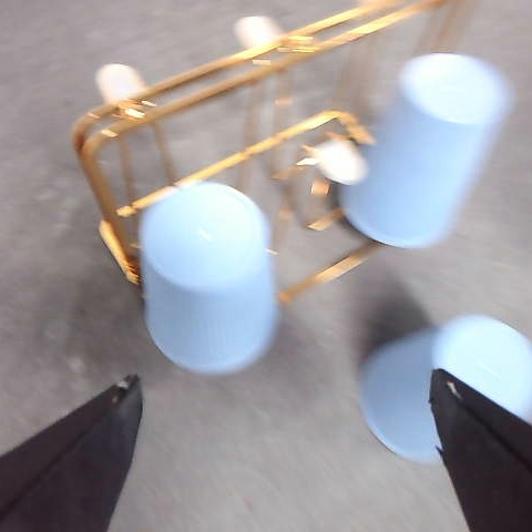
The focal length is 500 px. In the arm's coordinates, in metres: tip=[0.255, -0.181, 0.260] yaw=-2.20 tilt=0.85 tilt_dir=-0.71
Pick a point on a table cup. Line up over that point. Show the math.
Table cup: at (492, 360)
Going straight down, the gripper lands at: (259, 480)
Gap right in the picture ≈ 0.108 m
Gap up in the picture ≈ 0.043 m
Picture right, in the arm's axes = (cos(yaw), sin(yaw)) = (cos(-2.20), sin(-2.20)) = (-0.589, -0.808)
Picture up, in the arm's axes = (-sin(yaw), cos(yaw)) = (0.808, -0.589)
Move = gap right · picture right + gap up · picture up = 0.108 · (-0.589, -0.808) + 0.043 · (0.808, -0.589) = (-0.029, -0.113) m
Target = tip + move = (0.255, -0.181) + (-0.029, -0.113) = (0.226, -0.294) m
Length of the move = √((-0.029)² + (-0.113)²) = 0.117 m
Lined up already (within 0.02 m)? 0.117 ≥ 0.02, so no
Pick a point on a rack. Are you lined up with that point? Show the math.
Rack: at (85, 137)
Going straight down, the gripper lands at: (259, 480)
Gap right in the picture ≈ -0.086 m
Gap up in the picture ≈ 0.127 m
Picture right, in the arm's axes = (cos(yaw), sin(yaw)) = (cos(-2.20), sin(-2.20)) = (-0.589, -0.808)
Picture up, in the arm's axes = (-sin(yaw), cos(yaw)) = (0.808, -0.589)
Move = gap right · picture right + gap up · picture up = -0.086 · (-0.589, -0.808) + 0.127 · (0.808, -0.589) = (0.153, -0.005) m
Target = tip + move = (0.255, -0.181) + (0.153, -0.005) = (0.408, -0.186) m
Length of the move = √(0.153² + (-0.005)²) = 0.153 m
Lined up (within 0.02 m)? 0.153 ≥ 0.02, so no
